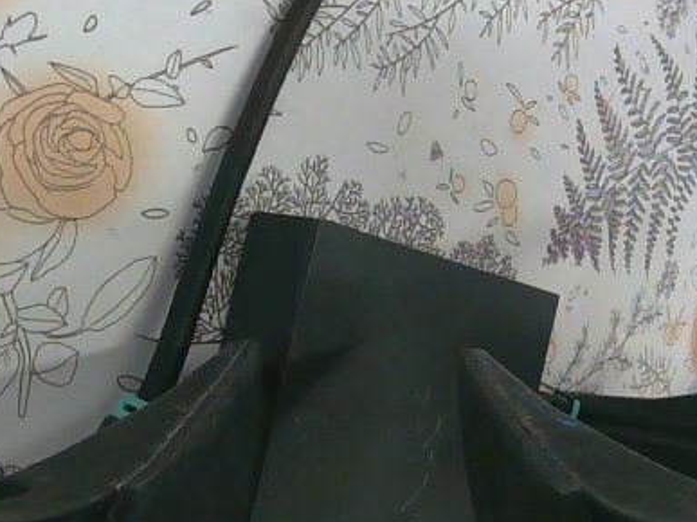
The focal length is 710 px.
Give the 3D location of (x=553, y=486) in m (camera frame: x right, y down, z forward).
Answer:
(0.022, 0.025, 0.076)

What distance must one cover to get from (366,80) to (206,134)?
0.050 metres

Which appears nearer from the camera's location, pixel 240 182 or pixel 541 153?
pixel 240 182

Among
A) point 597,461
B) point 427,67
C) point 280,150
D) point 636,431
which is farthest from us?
point 636,431

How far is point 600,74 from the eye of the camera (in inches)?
10.30

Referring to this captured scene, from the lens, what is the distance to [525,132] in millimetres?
235

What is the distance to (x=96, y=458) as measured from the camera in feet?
0.281

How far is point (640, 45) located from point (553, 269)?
0.100 m

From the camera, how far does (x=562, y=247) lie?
259 millimetres

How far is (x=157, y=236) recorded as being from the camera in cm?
15.3

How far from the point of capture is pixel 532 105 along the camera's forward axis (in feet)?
0.772

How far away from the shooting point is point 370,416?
16.1 cm

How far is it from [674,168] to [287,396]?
24.0 centimetres

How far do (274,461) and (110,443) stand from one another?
0.191ft

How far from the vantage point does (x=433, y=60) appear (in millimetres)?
202

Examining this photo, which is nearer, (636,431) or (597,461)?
(597,461)

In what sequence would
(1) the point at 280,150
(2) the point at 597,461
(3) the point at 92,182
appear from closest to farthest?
(2) the point at 597,461 < (3) the point at 92,182 < (1) the point at 280,150

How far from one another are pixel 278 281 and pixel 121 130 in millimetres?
44

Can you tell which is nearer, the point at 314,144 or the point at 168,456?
the point at 168,456

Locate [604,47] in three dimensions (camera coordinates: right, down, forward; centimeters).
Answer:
(9.5, -7.9, 26.1)

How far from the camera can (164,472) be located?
82mm

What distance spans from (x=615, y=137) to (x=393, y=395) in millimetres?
163

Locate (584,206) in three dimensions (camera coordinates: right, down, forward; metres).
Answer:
(0.089, -0.021, 0.265)
